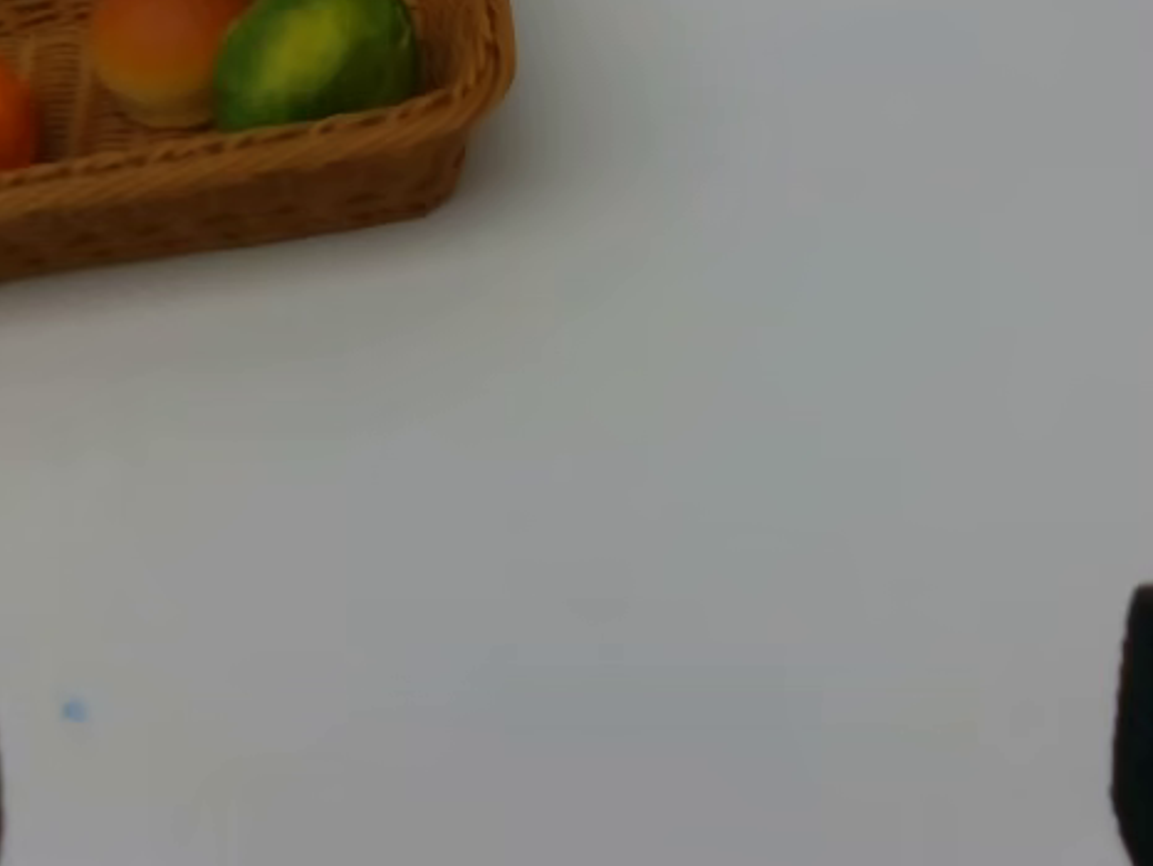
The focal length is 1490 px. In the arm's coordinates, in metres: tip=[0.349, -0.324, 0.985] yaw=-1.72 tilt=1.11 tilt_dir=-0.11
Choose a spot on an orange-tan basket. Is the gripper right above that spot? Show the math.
Orange-tan basket: at (162, 189)
Where the gripper would land: below the image
Error right in the image: about -0.130 m
Error up in the image: about 0.284 m
Image right, in the arm's axes = (cos(yaw), sin(yaw)) = (cos(-1.72), sin(-1.72)) = (-0.149, -0.989)
Image up, in the arm's axes = (-sin(yaw), cos(yaw)) = (0.989, -0.149)
Move = error right * image right + error up * image up = -0.130 * (-0.149, -0.989) + 0.284 * (0.989, -0.149) = (0.300, 0.086) m
Goal = tip + move = (0.349, -0.324) + (0.300, 0.086) = (0.649, -0.238) m
Distance to move = sqrt(0.300^2 + 0.086^2) = 0.312 m
Lined up (within 0.02 m)? 0.312 >= 0.02, so no
